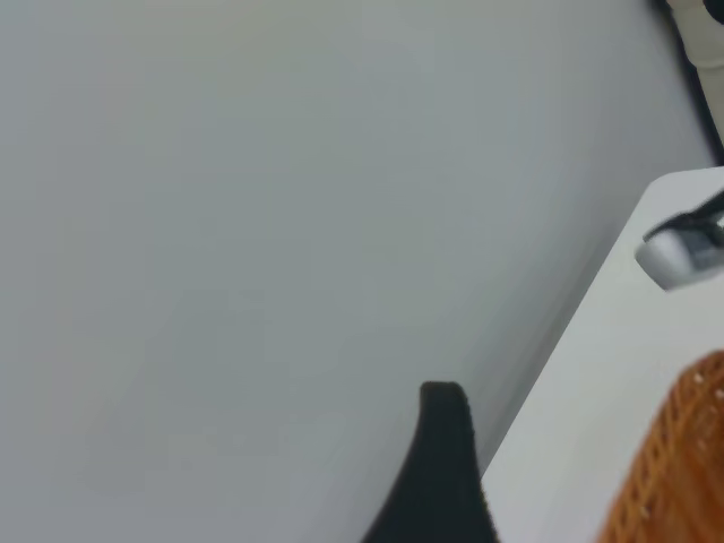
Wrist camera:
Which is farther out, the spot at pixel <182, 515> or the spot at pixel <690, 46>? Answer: spot at pixel <690, 46>
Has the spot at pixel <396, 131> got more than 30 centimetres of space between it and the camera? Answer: Yep
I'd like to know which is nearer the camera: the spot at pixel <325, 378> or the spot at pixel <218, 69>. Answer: spot at pixel <218, 69>
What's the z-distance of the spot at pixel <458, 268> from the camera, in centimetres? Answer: 63.6
